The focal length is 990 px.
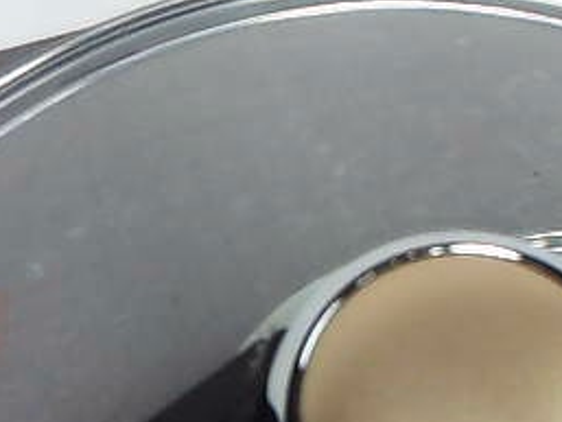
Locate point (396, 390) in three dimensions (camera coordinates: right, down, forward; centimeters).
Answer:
(1.2, 1.9, 10.6)

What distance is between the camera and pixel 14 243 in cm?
18.3

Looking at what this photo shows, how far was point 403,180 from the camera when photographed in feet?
0.584

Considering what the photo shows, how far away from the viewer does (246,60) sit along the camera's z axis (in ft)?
0.665

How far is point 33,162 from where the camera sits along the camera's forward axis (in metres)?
0.194

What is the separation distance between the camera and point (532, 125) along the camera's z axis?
18.4 centimetres

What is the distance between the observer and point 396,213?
173 millimetres

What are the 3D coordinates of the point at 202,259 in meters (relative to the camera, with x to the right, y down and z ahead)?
(-0.013, 0.008, 0.174)

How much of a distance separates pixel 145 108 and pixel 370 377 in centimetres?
10.4

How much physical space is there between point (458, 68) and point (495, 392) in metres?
0.104

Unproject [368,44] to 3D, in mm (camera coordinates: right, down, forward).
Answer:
(17, -34, 201)

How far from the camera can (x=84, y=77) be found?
0.205m

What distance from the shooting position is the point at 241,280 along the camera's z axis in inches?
6.68

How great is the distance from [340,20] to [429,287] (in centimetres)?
10.6

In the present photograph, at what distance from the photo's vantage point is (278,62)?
0.201 metres

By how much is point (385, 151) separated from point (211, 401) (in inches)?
3.24
